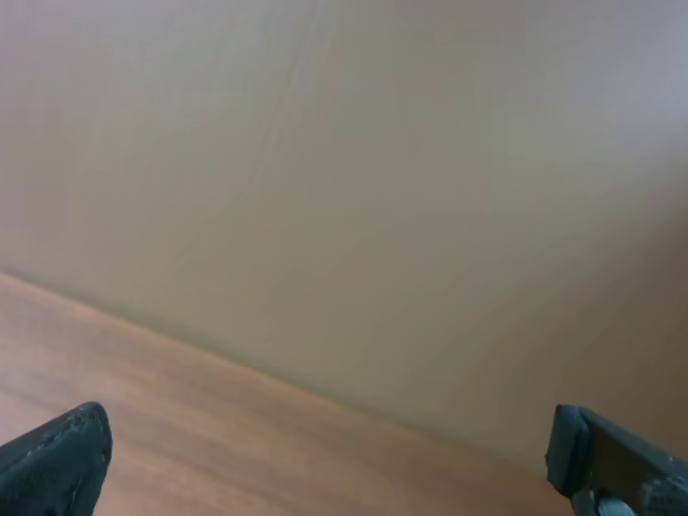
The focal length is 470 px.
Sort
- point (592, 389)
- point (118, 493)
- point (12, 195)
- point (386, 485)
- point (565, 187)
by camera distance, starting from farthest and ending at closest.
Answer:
point (12, 195), point (592, 389), point (565, 187), point (386, 485), point (118, 493)

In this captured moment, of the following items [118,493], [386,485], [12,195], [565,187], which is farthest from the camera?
[12,195]

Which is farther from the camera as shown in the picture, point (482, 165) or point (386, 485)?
point (482, 165)

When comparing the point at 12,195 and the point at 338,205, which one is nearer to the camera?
the point at 338,205

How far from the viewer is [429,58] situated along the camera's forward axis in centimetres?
58.5

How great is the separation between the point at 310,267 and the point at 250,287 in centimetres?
9.3

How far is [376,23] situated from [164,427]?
1.757 feet

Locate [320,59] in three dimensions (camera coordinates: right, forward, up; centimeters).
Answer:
(-3.1, 60.0, 25.7)

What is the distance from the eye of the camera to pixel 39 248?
68.7 cm

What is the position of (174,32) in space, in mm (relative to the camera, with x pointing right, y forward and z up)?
(-227, 615, 302)

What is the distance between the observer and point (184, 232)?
25.99 inches

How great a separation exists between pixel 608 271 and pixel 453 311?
0.672 feet

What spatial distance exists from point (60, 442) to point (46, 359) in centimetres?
54.1

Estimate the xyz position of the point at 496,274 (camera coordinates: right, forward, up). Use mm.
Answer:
(204, 622, -22)

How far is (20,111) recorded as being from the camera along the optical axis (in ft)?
2.15

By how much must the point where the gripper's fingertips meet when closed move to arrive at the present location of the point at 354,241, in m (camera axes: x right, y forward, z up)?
(0.016, 0.541, 0.057)

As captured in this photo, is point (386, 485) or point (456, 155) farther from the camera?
point (456, 155)

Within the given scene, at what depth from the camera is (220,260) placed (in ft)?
2.17

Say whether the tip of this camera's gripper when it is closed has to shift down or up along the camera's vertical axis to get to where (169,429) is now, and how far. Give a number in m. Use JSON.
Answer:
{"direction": "down", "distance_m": 0.144}

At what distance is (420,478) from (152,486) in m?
0.30

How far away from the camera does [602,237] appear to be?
599mm

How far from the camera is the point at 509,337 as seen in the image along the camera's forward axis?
634mm

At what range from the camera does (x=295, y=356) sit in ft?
2.20

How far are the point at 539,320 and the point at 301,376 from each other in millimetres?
339

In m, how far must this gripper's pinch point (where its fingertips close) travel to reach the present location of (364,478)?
0.47

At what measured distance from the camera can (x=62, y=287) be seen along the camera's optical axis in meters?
0.69

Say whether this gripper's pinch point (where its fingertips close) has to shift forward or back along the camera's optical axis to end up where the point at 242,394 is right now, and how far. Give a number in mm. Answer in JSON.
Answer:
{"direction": "forward", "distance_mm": 499}
